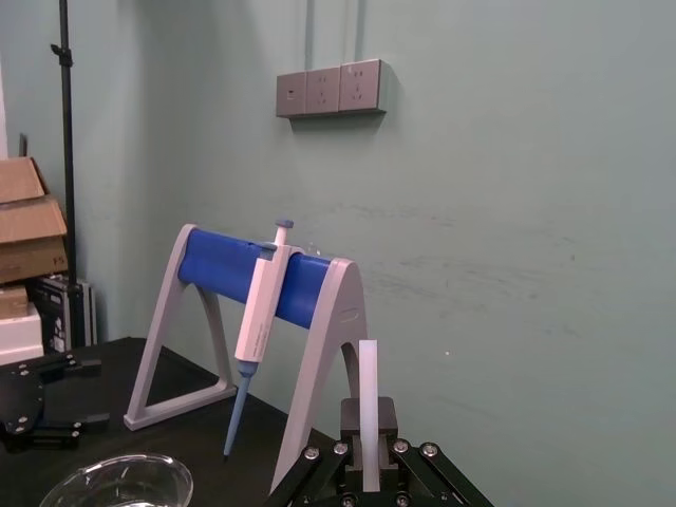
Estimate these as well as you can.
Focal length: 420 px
Input: Check which of the surface at (273,249) and the surface at (642,209) is farther from the camera.
A: the surface at (642,209) B: the surface at (273,249)
Output: A
Input: How much farther off is the surface at (507,332) than the surface at (199,273)?
A: 14 cm B: 7 cm
Output: A
Input: How far is it from the surface at (318,391) over to the surface at (642,209)?
A: 99 cm B: 50 cm
Output: B
